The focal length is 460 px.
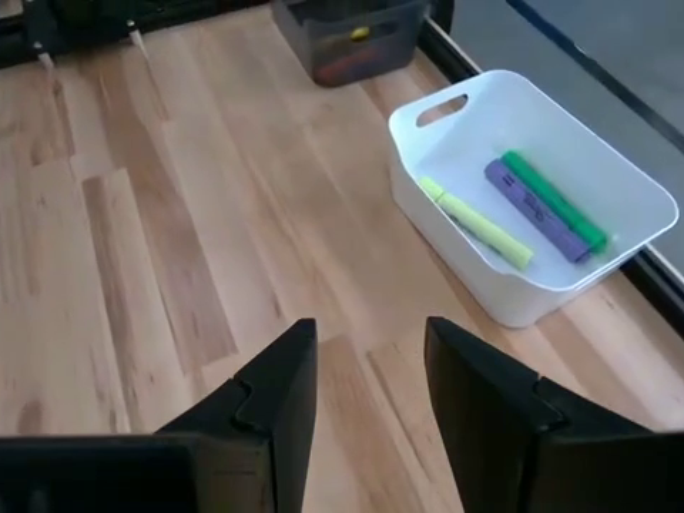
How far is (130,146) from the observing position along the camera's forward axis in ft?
1.53

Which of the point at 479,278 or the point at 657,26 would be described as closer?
the point at 479,278

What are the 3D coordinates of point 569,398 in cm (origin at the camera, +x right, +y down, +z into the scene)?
(3.3, 2.1, 6.7)

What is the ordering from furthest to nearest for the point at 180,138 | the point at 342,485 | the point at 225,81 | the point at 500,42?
1. the point at 500,42
2. the point at 225,81
3. the point at 180,138
4. the point at 342,485

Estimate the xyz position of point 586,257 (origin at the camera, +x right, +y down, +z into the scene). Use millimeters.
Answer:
(204, 1, 386)

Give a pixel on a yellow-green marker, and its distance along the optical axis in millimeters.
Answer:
(478, 225), 399 millimeters

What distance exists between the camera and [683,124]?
1.73 m

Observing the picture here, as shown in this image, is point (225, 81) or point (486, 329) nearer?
point (486, 329)

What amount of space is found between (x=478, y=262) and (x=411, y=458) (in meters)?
0.14

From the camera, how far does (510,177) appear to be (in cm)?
41.9

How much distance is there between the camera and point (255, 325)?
36.4 cm

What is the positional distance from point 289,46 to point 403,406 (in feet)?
1.44

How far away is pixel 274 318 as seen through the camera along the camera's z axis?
0.37 meters

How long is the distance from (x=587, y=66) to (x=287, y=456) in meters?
2.26

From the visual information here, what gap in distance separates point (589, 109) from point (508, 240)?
5.573 ft

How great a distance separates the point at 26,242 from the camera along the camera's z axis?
0.40m

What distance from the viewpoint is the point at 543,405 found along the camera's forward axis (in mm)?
65

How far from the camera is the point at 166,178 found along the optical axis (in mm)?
443
